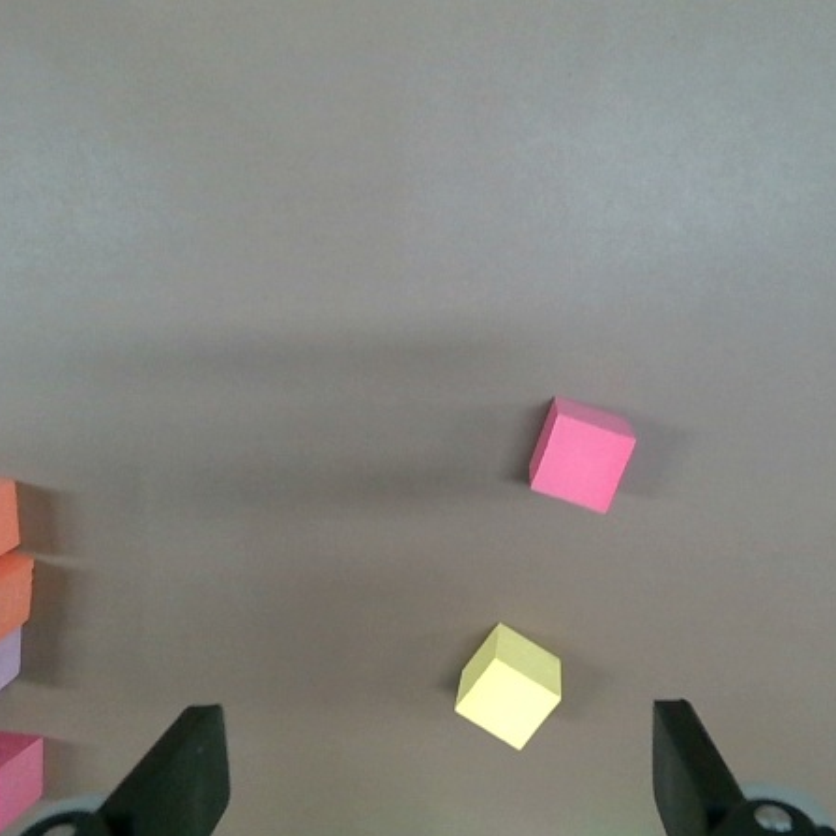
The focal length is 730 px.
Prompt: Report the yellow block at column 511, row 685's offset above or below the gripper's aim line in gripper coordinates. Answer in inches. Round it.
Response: down by 7

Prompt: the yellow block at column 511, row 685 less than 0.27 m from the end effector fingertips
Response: no

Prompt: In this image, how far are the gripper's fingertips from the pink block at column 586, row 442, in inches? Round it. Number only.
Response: 14

